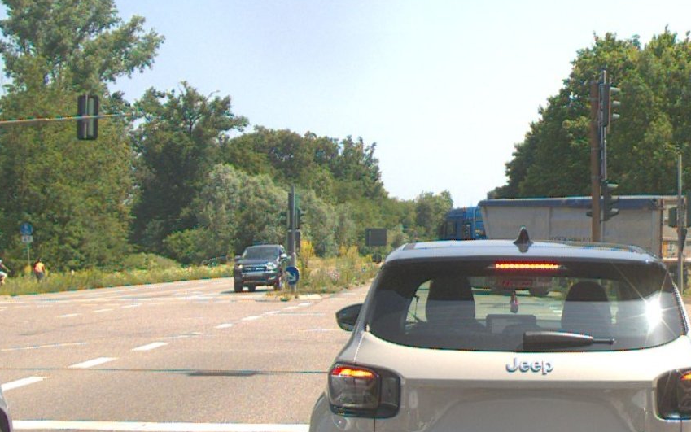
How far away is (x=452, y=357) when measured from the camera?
492cm

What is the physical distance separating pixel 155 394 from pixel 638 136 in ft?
191

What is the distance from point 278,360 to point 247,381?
9.55 feet

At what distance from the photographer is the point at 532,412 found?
4879mm

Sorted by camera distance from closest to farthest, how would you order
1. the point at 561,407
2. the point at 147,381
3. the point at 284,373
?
the point at 561,407 < the point at 147,381 < the point at 284,373

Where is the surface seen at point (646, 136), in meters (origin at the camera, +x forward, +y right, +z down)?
(67.57, 15.71, -4.02)

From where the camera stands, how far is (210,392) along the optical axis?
14168 millimetres

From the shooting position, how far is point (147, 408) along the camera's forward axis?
12870 mm

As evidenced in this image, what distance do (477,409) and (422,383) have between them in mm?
238

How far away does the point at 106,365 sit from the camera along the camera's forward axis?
17.6m

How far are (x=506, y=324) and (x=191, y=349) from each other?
525 inches

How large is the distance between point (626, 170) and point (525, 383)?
6559cm

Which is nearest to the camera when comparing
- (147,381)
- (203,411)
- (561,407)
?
(561,407)

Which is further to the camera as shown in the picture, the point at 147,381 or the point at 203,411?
the point at 147,381

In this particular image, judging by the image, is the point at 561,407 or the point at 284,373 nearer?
the point at 561,407

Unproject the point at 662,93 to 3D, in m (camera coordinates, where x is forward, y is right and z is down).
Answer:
(68.62, 16.80, -6.24)

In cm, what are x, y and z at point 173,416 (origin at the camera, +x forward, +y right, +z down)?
(1208, -152, 172)

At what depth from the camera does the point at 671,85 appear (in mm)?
68664

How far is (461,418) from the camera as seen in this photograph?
493cm

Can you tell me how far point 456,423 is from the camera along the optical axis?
4.90 meters

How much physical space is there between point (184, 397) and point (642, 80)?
58.5 m

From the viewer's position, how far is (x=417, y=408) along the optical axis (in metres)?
4.92

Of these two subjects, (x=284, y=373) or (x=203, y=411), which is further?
(x=284, y=373)
